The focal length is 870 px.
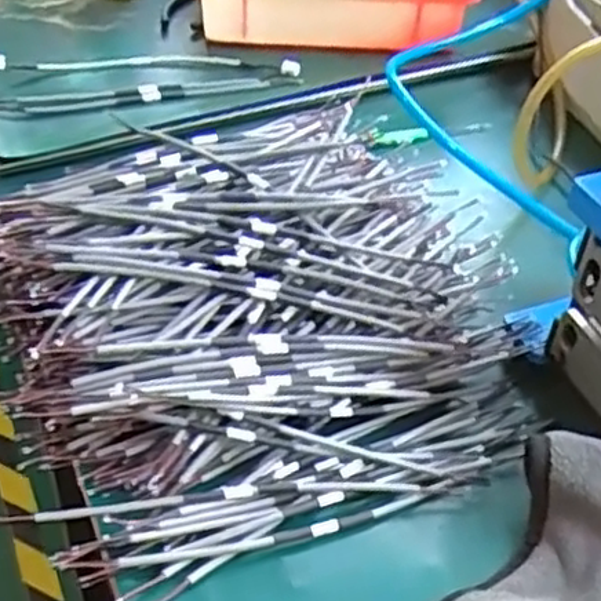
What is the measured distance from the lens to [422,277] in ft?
1.688

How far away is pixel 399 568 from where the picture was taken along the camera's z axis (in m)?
0.437

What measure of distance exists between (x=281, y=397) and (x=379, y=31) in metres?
0.417

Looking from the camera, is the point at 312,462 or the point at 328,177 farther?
the point at 328,177

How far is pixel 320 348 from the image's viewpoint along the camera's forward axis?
1.569 feet

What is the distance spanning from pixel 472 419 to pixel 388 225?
12.9 cm

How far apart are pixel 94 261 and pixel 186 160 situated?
136mm

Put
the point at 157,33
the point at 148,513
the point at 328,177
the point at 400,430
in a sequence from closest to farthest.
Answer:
the point at 148,513, the point at 400,430, the point at 328,177, the point at 157,33

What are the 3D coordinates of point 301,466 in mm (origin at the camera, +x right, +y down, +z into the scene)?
(0, 90, 470)

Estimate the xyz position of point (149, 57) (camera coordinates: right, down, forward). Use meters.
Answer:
(-0.132, -0.212, 0.754)

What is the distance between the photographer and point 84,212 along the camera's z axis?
0.507 meters

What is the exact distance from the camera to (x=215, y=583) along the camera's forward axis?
1.384ft

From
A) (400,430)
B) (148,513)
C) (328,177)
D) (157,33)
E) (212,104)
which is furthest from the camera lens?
(157,33)

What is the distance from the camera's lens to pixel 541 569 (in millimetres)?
424

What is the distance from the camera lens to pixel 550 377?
525 millimetres

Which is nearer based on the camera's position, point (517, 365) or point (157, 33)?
point (517, 365)

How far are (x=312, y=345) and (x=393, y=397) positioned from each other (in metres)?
0.056

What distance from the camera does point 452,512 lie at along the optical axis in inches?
18.16

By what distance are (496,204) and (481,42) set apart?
19.0 cm

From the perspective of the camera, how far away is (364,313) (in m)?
0.501

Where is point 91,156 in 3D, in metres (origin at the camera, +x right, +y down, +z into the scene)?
(-0.156, -0.108, 0.641)

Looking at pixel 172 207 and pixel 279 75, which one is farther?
pixel 279 75

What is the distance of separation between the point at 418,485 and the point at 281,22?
45.2cm
